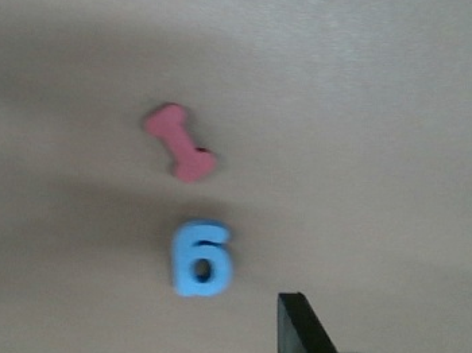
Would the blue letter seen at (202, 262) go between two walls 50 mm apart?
Yep.

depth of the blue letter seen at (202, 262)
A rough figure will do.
Roughly 23 cm.

